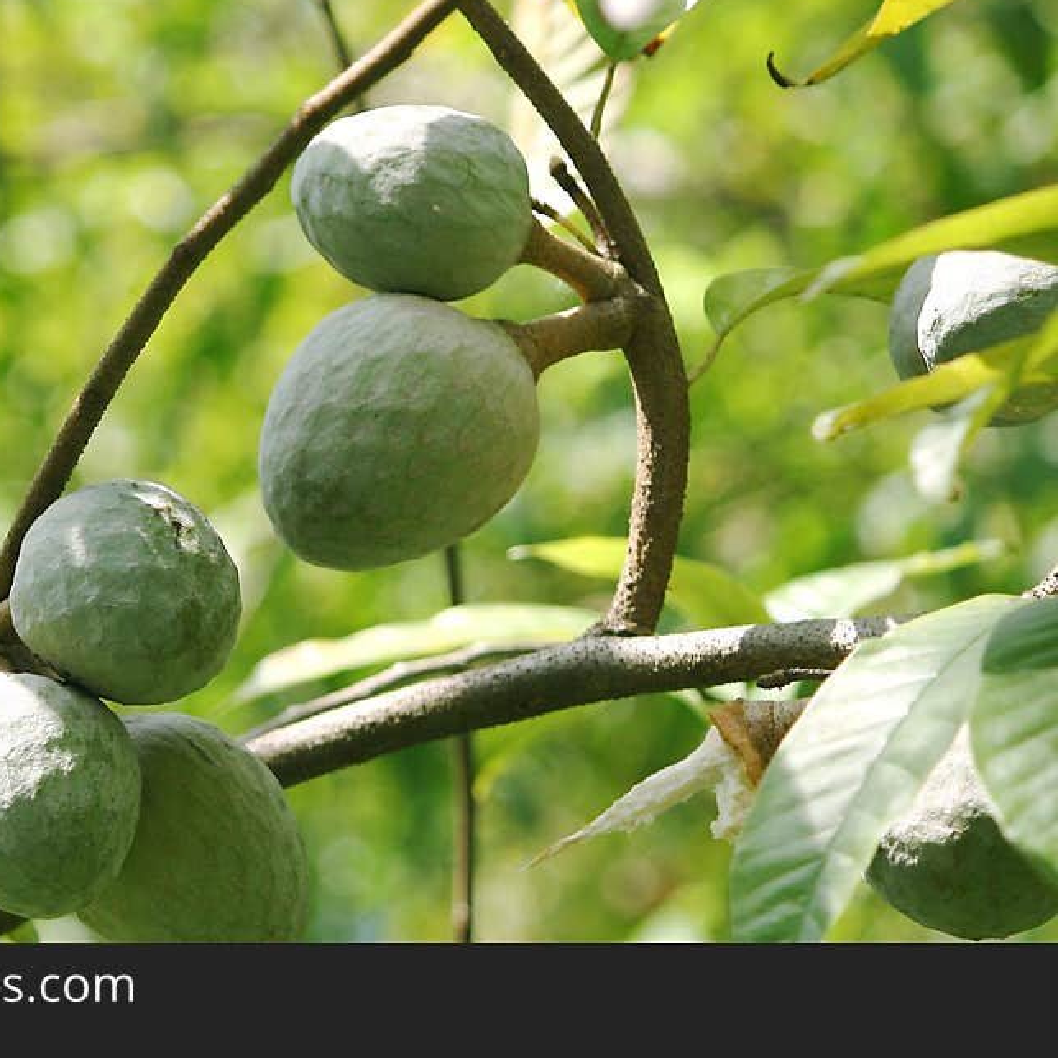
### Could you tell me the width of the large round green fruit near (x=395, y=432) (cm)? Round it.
Approx. 7 cm.

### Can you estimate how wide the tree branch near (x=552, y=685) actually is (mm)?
Approx. 13 mm.

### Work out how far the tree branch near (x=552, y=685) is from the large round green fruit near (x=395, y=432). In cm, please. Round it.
Approx. 9 cm.

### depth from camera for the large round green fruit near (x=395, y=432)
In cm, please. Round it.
Approx. 56 cm.

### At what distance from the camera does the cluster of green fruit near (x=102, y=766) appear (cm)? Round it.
Approx. 54 cm.

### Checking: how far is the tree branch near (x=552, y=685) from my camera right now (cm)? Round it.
Approx. 61 cm.

